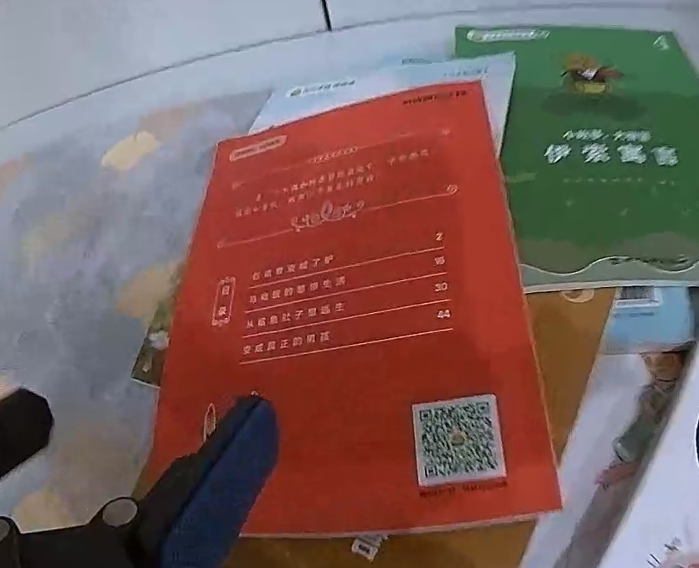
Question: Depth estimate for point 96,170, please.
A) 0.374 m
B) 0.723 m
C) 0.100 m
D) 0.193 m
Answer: A)

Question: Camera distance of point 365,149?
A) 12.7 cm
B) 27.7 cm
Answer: B)

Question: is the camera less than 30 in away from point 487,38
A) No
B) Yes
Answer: B)

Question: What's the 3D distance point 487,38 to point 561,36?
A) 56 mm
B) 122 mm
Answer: A)

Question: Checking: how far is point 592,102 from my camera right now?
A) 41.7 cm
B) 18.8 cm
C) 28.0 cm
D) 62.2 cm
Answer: C)

